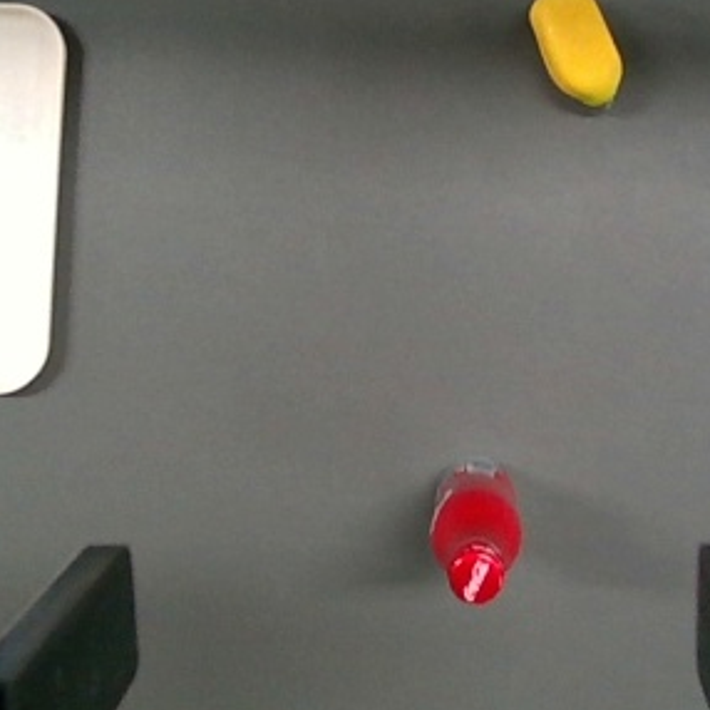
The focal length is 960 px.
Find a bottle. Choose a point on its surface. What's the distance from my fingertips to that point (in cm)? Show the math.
Where the fingertips would meet: at (406, 563), depth ≈ 15.5 cm
Bottle: at (472, 537), depth ≈ 48.3 cm
Ahead = object depth − fingertip depth = 48.3 − 15.5 = 32.8 cm
Right of the fingertips ≈ 1.3 cm
Down from the fingertips ≈ 10.0 cm
Distance = √(ahead² + right² + down²) = √(32.8² + 1.3² + 10.0²) = 34.3 cm
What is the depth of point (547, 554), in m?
0.647
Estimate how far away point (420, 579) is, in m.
0.645
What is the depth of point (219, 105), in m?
0.661
